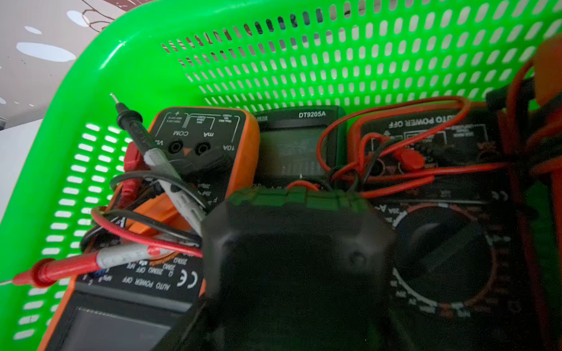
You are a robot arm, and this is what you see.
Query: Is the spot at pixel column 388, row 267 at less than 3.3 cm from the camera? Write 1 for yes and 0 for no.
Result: 0
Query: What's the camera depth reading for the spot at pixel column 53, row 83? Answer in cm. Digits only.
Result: 36.1
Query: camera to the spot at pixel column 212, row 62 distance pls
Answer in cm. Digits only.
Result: 16.1
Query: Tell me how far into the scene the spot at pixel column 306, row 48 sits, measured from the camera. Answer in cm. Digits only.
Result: 13.5
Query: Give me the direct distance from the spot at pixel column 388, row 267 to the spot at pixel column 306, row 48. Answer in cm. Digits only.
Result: 12.4
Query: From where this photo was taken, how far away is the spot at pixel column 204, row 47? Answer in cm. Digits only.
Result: 15.0
